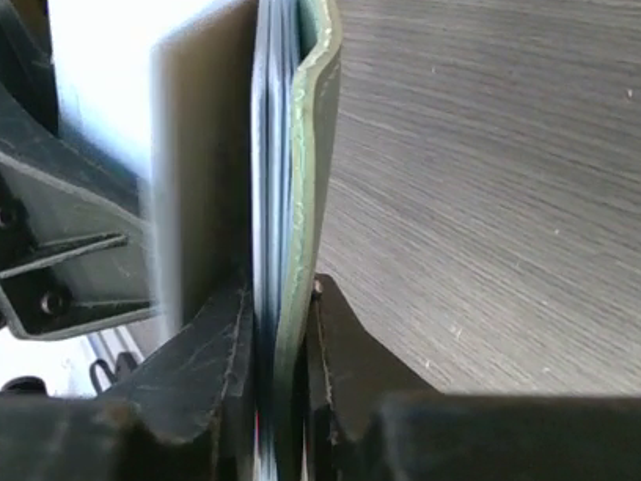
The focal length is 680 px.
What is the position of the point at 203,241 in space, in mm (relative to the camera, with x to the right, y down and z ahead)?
(-20, 0, 115)

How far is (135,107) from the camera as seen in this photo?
0.153 meters

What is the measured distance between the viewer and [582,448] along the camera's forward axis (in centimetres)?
3.4

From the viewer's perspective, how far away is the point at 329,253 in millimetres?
362

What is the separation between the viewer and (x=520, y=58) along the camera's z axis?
0.259 metres

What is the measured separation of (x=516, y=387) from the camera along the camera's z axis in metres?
0.258

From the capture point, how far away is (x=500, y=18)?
0.877ft

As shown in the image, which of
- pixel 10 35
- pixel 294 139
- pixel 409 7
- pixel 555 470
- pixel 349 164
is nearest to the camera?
pixel 555 470

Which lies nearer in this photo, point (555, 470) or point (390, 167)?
point (555, 470)

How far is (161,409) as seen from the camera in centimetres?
7.3

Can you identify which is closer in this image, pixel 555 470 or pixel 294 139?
pixel 555 470

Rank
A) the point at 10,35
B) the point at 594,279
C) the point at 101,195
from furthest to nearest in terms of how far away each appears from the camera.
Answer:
the point at 594,279, the point at 10,35, the point at 101,195

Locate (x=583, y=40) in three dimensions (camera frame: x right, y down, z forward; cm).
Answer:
(9.2, -7.0, 23.6)

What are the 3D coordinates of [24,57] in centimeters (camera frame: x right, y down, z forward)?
(-8.8, -5.5, 19.6)

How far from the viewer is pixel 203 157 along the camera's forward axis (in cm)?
10.8

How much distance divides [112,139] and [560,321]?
16.4 cm

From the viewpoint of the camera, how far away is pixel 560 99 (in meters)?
0.244

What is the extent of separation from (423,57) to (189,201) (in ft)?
0.719

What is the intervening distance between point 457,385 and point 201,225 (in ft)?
0.637

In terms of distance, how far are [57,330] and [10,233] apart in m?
0.032

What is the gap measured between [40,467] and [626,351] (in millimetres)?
218

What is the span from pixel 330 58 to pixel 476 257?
0.190m

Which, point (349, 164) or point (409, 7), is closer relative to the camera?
point (409, 7)
